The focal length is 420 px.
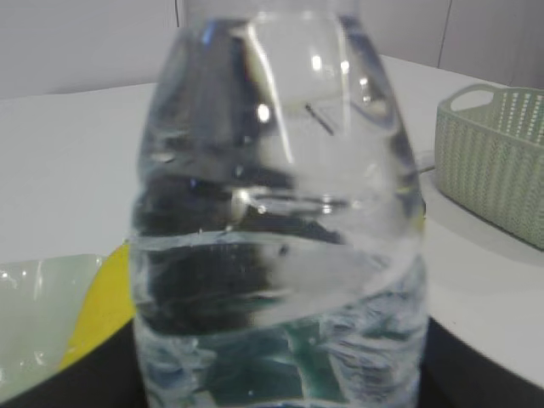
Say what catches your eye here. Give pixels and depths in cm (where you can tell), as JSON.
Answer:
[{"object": "yellow band", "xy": [98, 311]}, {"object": "pale green plate", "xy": [39, 314], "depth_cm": 25.7}, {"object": "bottle", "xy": [281, 220]}]

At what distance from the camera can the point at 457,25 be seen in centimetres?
121.7

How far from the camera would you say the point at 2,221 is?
40.8 cm

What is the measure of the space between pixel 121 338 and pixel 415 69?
37.72 inches

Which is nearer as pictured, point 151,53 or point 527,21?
point 151,53

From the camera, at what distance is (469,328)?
284 mm

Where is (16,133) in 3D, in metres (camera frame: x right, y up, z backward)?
(-0.375, 0.083, -0.618)

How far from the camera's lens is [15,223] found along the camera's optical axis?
0.403 meters

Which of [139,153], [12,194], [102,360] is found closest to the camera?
[102,360]

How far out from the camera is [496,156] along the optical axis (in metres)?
0.357

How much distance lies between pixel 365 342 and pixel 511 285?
0.266 metres

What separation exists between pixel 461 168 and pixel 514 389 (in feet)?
1.197

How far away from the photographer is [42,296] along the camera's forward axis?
0.854 feet

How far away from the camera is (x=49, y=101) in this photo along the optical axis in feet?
2.481

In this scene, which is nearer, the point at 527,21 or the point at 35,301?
the point at 35,301

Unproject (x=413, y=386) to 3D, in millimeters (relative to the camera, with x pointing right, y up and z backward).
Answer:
(26, -36, -77)

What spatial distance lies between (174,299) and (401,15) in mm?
1176

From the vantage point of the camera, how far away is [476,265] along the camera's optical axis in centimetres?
34.2
